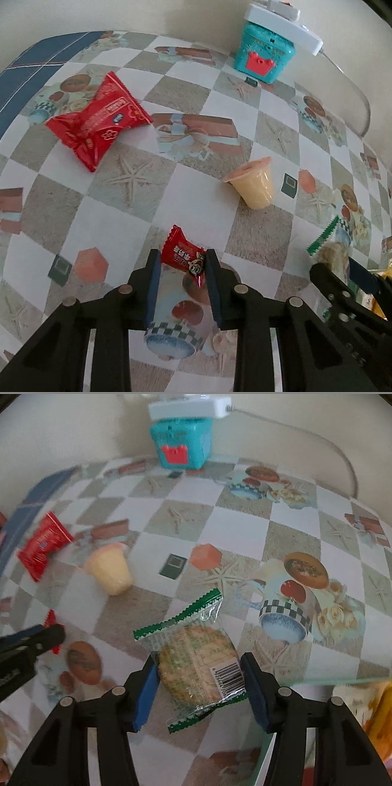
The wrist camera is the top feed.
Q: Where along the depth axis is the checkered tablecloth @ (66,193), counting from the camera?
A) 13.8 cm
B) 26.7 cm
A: A
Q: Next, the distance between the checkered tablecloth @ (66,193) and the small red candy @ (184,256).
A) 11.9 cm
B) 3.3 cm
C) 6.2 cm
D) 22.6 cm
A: A
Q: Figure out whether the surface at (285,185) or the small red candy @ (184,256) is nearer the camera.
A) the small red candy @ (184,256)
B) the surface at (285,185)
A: A
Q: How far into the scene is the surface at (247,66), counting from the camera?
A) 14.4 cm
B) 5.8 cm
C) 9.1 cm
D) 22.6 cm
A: D
